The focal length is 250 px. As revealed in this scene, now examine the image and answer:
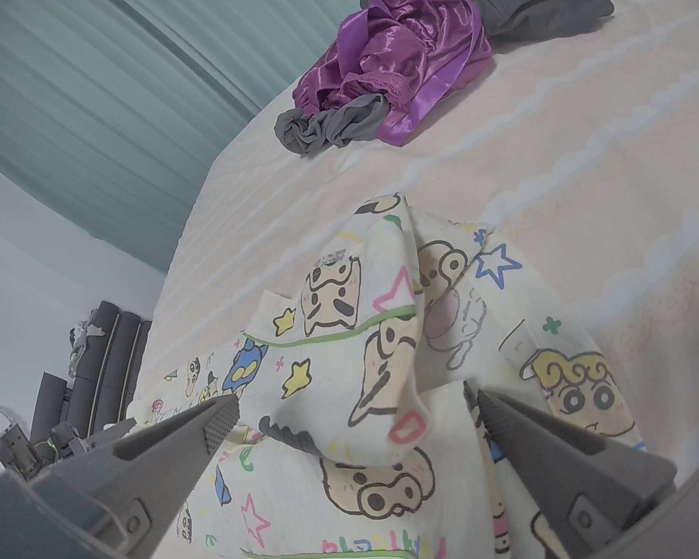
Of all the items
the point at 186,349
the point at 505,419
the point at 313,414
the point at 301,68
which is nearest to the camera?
the point at 505,419

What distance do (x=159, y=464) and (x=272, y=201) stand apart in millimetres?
337

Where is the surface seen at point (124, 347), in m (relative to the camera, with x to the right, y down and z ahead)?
(-1.585, 0.490, 1.399)

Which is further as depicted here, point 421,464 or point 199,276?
point 199,276

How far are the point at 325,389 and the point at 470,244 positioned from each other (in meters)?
0.10

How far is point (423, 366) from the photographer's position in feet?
0.40

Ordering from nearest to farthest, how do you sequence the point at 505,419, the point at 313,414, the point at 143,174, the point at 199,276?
the point at 505,419 < the point at 313,414 < the point at 199,276 < the point at 143,174

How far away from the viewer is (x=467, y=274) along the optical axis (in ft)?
0.43

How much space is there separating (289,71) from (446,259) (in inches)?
60.05

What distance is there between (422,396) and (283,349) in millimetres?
90

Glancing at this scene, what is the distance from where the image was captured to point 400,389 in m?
0.08

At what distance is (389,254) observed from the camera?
101 millimetres

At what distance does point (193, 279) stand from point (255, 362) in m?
0.34

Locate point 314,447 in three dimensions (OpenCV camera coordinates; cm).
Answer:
(-1.3, 6.4, 8.7)

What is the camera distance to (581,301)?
0.09 metres

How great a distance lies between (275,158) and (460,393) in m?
0.48

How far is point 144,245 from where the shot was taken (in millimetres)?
1717

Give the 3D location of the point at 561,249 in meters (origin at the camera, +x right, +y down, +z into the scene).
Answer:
(0.105, -0.014, 0.103)

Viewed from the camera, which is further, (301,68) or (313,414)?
(301,68)

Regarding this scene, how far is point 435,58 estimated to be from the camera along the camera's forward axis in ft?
0.60

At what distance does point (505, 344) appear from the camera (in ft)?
0.34

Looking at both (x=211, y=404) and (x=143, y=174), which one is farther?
(x=143, y=174)

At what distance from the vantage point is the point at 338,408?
0.09m
